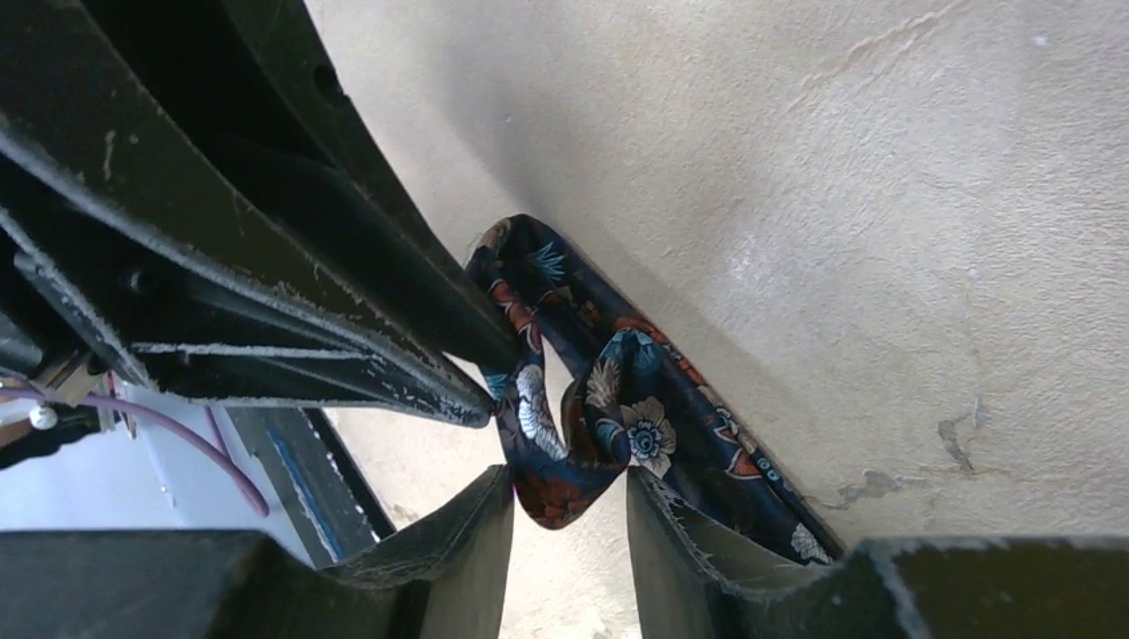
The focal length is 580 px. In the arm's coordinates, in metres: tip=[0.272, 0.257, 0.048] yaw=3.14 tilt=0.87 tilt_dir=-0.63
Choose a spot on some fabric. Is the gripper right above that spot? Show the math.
Fabric: pixel (645, 413)
Where the gripper would land: (565, 469)
Offset right in the image: about 0.005 m
Offset up in the image: about 0.009 m
Image right, in the arm's axes = (cos(yaw), sin(yaw)) = (cos(3.14), sin(3.14)) = (-1.000, 0.002)
Image up, in the arm's axes = (-sin(yaw), cos(yaw)) = (-0.002, -1.000)
Move = offset right * image right + offset up * image up = 0.005 * (-1.000, 0.002) + 0.009 * (-0.002, -1.000) = (-0.005, -0.009) m
Goal = tip + move = (0.272, 0.257) + (-0.005, -0.009) = (0.267, 0.248) m
Length of the move = sqrt((-0.005)^2 + (-0.009)^2) = 0.010 m
Lined up (within 0.02 m)? 0.010 < 0.02, so yes
